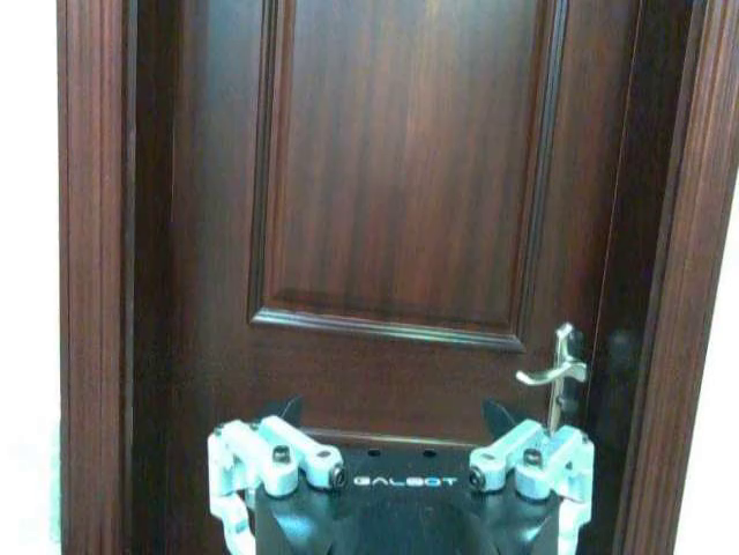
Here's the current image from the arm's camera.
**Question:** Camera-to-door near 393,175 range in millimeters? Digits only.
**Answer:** 517

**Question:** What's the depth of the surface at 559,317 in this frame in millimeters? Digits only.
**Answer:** 546

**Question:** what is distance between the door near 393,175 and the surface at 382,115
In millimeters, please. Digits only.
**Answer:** 61

